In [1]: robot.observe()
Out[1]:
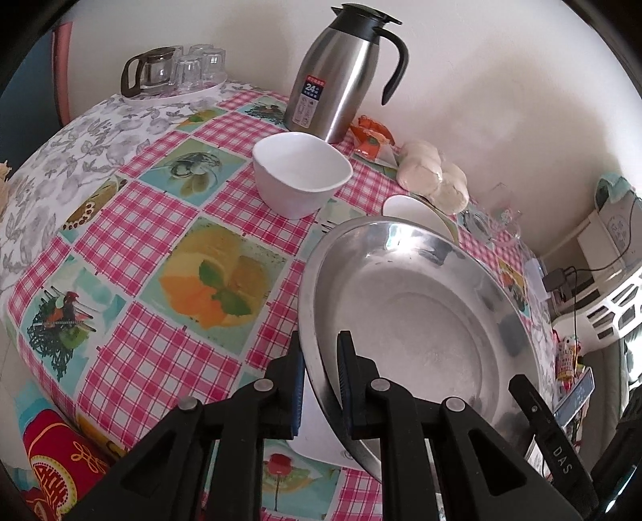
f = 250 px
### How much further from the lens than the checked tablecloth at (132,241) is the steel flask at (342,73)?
3.0 inches

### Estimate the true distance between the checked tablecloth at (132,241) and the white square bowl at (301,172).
9.2 inches

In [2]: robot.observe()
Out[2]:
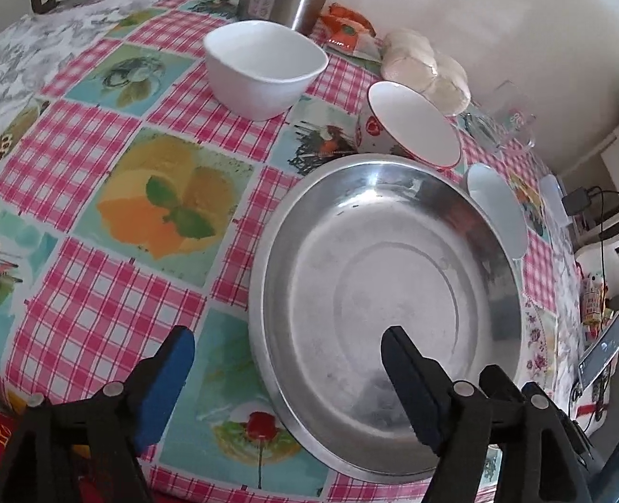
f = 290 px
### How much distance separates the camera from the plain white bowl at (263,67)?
11.1 inches

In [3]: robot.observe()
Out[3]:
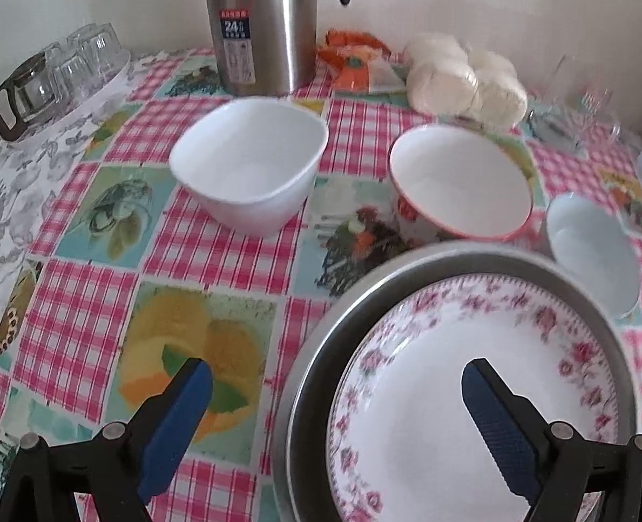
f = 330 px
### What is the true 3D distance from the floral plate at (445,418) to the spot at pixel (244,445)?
4.9 inches

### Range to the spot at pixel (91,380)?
7.7 inches

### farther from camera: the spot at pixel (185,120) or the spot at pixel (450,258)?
The spot at pixel (185,120)

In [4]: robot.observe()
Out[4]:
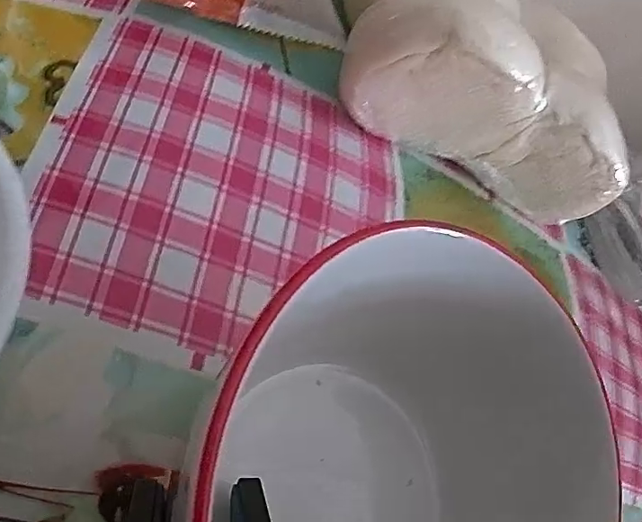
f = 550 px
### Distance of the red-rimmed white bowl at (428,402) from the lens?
5.9 inches

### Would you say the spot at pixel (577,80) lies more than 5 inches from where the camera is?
Yes

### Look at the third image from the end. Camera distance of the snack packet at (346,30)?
13.0 inches

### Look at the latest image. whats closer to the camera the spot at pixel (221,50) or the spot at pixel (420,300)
The spot at pixel (420,300)

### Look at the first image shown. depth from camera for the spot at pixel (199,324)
7.8 inches

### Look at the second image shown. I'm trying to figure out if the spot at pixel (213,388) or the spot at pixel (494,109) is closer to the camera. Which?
The spot at pixel (213,388)

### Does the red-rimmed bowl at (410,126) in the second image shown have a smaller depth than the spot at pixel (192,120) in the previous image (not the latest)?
Yes

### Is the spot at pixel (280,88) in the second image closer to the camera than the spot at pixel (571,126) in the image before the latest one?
Yes

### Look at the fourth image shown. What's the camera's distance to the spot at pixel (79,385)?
5.2 inches

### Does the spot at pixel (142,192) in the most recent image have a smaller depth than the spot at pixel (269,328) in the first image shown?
Yes

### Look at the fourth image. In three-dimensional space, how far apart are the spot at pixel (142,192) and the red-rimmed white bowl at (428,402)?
4.2 inches

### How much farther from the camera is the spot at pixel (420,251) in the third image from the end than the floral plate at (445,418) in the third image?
2.8 inches

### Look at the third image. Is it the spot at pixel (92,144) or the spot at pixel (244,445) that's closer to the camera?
The spot at pixel (244,445)

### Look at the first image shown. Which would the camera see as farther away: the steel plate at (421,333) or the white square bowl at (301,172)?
The white square bowl

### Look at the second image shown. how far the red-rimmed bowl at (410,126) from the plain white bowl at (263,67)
6.9 inches

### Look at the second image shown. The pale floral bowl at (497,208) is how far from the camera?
11.7 inches

